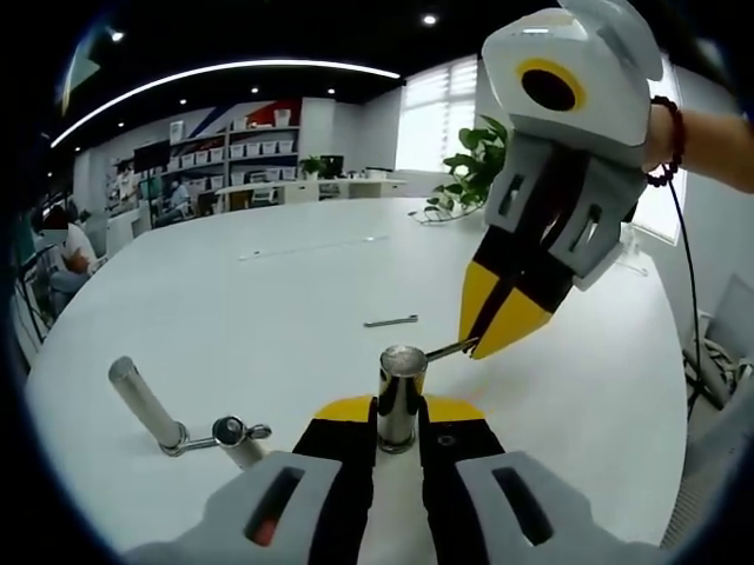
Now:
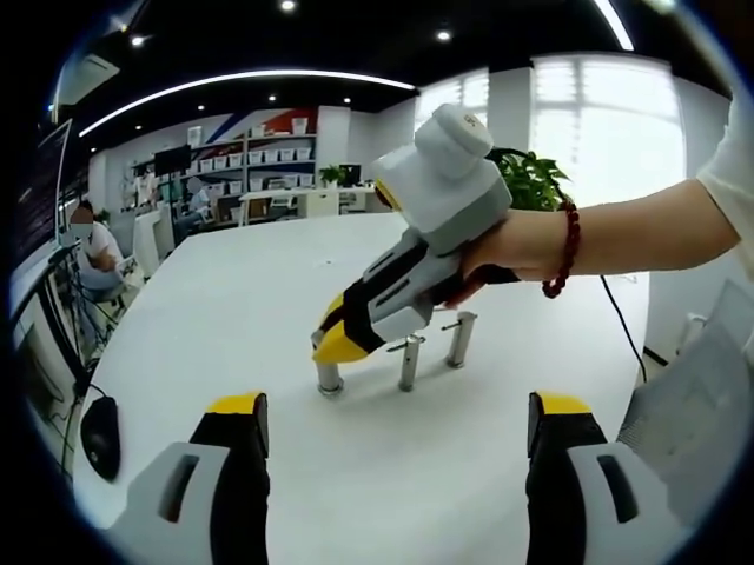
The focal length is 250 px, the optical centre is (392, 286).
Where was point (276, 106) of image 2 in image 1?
[258, 98]
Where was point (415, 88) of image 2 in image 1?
[401, 78]
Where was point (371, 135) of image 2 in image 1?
[356, 127]
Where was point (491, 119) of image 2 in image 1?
[479, 108]
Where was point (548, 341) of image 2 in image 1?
[571, 376]
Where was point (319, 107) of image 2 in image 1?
[303, 99]
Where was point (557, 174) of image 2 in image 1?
hidden
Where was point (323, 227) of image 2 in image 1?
[278, 214]
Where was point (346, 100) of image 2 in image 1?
[331, 91]
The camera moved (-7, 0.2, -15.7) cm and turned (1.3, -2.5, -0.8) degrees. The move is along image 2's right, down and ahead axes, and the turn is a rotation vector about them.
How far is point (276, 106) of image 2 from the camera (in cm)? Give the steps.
Match in image 1: (258, 98)
Lens distortion: too large to triangulate
Depth by eye ≈ 394.7 cm
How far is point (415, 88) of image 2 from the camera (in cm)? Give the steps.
Match in image 1: (401, 78)
Lens distortion: too large to triangulate
Depth by eye ≈ 350.0 cm
